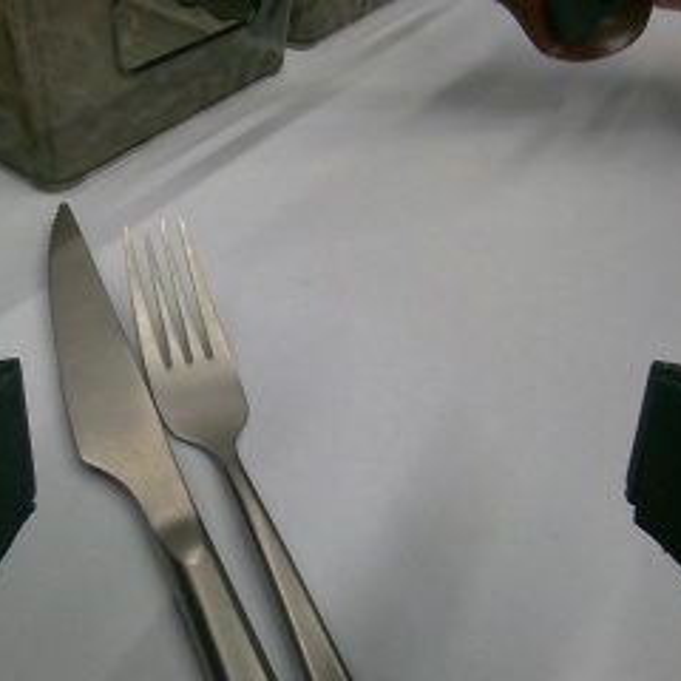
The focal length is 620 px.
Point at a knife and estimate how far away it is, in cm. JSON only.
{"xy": [117, 432], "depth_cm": 15.2}
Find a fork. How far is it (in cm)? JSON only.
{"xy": [185, 358], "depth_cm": 17.8}
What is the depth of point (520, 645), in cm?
13.4
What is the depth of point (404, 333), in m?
0.193
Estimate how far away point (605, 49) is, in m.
0.262
